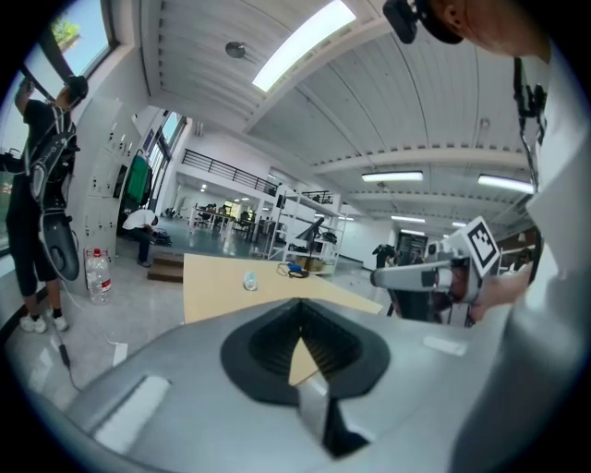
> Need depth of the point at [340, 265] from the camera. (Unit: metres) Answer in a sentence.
Looking through the camera, the point at [340, 265] is about 5.52 m away.
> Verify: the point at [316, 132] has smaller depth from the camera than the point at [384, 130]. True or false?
False
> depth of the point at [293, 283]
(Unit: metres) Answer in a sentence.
By my estimate, the point at [293, 283] is 0.92 m from the camera.
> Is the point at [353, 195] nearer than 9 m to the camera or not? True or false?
True
